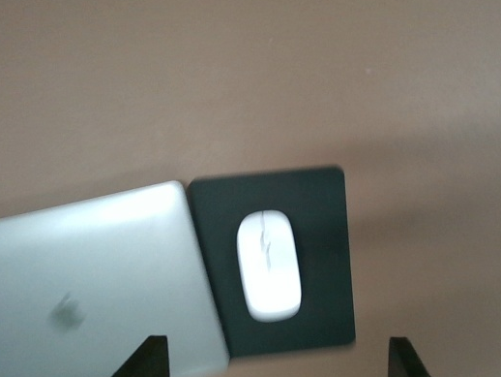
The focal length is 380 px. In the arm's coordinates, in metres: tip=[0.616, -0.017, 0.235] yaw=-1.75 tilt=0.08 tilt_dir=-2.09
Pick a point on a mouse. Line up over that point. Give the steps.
Mouse: at (265, 236)
Going straight down, the gripper lands at: (276, 248)
Offset right in the image ≈ -0.011 m
Offset up in the image ≈ 0.013 m
Image right, in the arm's axes = (cos(yaw), sin(yaw)) = (cos(-1.75), sin(-1.75)) = (-0.178, -0.984)
Image up, in the arm's axes = (-sin(yaw), cos(yaw)) = (0.984, -0.178)
Move = offset right · image right + offset up · image up = -0.011 · (-0.178, -0.984) + 0.013 · (0.984, -0.178) = (0.015, 0.009) m
Goal = tip + move = (0.616, -0.017) + (0.015, 0.009) = (0.631, -0.008) m
Distance to move = √(0.015² + 0.009²) = 0.017 m
Lined up already (within 0.02 m)? 0.017 < 0.02, so yes
